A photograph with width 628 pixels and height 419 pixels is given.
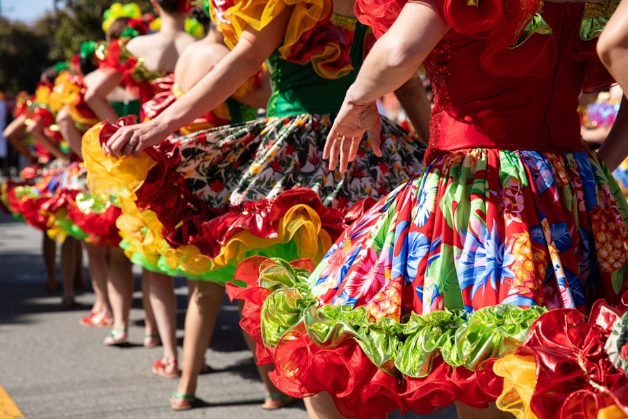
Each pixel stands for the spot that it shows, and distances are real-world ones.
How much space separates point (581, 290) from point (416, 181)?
0.49m

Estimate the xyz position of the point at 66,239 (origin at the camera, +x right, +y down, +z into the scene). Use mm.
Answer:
(-2244, 276, 7137)

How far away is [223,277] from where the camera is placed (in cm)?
315

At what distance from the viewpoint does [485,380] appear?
65.4 inches

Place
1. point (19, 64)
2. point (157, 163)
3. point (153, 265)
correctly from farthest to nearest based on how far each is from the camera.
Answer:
point (19, 64) → point (153, 265) → point (157, 163)

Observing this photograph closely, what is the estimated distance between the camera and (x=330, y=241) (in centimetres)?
284

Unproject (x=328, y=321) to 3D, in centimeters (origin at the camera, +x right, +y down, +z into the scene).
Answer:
(4, 27, 190)

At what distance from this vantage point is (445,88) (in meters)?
2.04

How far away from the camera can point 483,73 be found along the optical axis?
77.5 inches

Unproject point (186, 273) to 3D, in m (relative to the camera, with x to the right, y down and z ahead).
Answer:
(-0.54, 0.27, 3.31)

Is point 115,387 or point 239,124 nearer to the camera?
point 239,124

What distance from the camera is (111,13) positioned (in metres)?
6.22

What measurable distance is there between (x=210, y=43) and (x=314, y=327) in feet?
7.94

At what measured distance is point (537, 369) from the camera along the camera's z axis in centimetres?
145

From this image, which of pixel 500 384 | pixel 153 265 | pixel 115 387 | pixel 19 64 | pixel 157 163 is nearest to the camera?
pixel 500 384

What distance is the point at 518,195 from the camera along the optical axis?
1872 mm

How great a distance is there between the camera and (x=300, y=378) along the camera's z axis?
1.93 m

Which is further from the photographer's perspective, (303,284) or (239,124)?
(239,124)

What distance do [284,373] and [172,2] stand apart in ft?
10.8

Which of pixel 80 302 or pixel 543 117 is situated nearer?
pixel 543 117

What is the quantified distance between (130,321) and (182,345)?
910mm

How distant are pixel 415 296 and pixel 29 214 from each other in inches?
235

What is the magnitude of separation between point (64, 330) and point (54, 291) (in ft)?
6.30
